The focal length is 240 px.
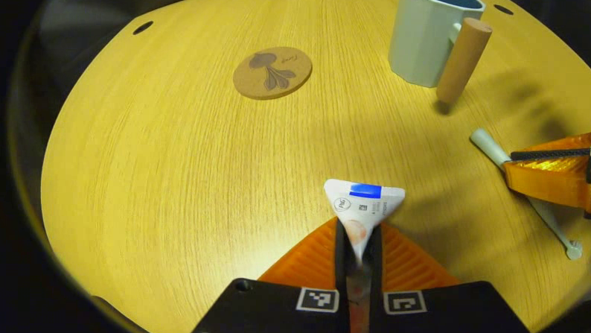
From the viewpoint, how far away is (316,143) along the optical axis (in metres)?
0.180

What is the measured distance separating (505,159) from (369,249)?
0.424ft

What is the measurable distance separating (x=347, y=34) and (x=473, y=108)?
0.579 feet

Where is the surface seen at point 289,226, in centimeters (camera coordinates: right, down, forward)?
(-0.6, 4.6, 15.7)

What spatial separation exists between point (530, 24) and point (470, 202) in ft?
1.631

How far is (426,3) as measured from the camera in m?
0.112

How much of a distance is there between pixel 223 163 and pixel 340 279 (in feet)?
0.442

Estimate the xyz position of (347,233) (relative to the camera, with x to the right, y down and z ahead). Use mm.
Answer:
(27, 44, 129)

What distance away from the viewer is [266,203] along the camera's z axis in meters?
0.167

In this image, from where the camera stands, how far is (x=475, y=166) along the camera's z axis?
0.144 metres

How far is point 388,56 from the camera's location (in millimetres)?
202

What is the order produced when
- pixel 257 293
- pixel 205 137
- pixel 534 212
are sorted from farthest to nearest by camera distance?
pixel 205 137 > pixel 534 212 > pixel 257 293

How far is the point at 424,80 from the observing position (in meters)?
0.177

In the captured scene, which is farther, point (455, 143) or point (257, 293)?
point (455, 143)

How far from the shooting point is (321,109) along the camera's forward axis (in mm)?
194

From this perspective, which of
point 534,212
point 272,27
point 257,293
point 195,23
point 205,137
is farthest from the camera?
point 195,23

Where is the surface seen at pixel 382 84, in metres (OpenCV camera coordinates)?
(0.078, -0.085, 0.195)

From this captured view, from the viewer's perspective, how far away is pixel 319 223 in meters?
0.154

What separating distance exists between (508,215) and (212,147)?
24.4cm

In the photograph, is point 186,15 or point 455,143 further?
point 186,15

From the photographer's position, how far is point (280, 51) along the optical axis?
0.235 metres

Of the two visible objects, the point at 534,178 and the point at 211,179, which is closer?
the point at 534,178

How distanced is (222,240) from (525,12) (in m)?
0.736
